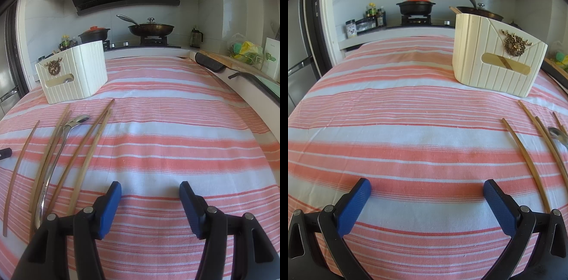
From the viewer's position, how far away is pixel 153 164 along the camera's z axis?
0.135 metres

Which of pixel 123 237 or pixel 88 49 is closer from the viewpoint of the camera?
pixel 123 237

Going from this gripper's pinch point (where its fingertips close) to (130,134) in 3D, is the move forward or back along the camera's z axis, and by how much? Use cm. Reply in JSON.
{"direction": "forward", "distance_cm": 4.4}

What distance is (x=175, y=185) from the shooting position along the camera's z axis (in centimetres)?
11.6

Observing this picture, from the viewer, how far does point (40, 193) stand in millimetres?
113

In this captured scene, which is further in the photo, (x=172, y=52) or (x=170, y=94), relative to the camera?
(x=172, y=52)

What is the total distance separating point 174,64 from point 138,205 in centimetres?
50.3

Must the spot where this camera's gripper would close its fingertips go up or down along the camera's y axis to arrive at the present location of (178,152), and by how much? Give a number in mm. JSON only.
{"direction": "up", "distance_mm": 31}

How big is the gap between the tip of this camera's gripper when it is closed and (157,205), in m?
0.025

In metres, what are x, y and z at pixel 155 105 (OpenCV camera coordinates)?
(0.026, -0.060, 0.219)

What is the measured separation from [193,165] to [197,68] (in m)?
0.454

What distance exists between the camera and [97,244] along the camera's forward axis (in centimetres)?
7.9

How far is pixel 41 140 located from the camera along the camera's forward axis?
0.183m

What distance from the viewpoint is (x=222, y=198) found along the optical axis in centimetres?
9.9

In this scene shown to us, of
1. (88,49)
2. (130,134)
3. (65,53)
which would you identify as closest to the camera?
(130,134)

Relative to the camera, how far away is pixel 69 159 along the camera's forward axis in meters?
0.150

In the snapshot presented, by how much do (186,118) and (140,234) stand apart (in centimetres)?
16.3

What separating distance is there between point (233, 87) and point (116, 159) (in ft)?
1.052

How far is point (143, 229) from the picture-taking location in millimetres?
89

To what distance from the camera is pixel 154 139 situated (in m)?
0.161

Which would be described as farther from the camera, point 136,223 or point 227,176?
point 227,176

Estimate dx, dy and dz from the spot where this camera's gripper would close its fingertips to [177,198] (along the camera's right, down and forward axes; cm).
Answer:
(2.3, 0.8, -1.9)

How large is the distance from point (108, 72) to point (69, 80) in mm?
190

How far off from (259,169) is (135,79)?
1.054ft

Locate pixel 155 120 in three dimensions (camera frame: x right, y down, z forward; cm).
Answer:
(2.2, -2.8, 18.7)

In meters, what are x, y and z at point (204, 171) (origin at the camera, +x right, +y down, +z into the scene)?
(0.067, 0.032, 0.123)

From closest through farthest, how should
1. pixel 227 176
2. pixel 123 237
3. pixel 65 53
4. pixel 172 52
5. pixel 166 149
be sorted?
pixel 123 237, pixel 227 176, pixel 166 149, pixel 65 53, pixel 172 52
